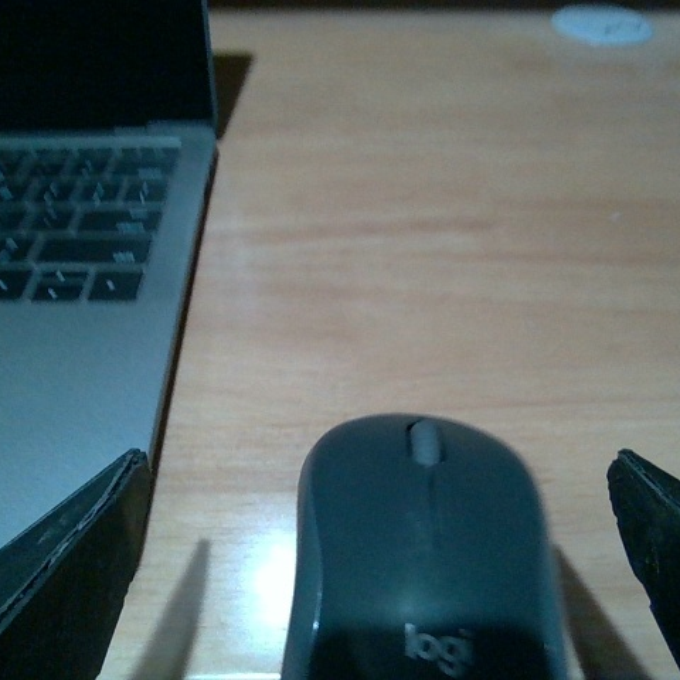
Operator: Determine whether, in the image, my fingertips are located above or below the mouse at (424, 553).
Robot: above
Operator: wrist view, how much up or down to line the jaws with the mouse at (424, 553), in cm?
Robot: 1.6 down
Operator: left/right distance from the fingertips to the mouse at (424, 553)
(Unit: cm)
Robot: 1.0 right
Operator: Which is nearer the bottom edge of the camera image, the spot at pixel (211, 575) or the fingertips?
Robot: the spot at pixel (211, 575)
